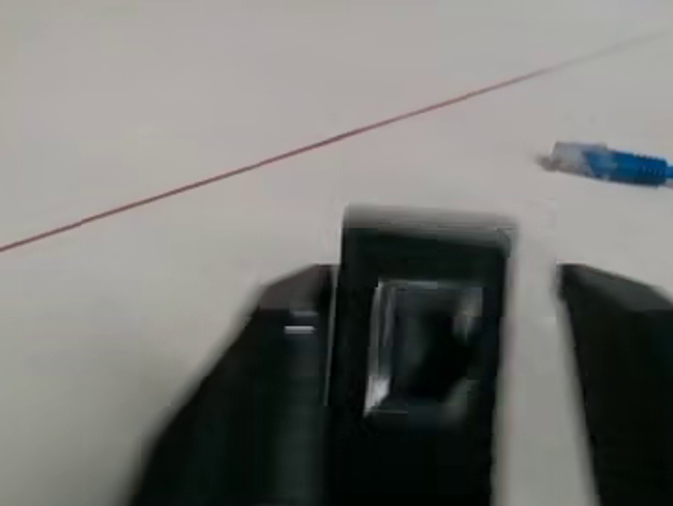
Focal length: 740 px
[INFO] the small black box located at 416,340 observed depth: 8.6 cm
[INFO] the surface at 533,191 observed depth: 24.2 cm
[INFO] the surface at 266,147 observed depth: 23.7 cm
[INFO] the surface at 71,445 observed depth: 13.3 cm
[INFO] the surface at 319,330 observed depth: 8.8 cm
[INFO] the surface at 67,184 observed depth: 20.3 cm
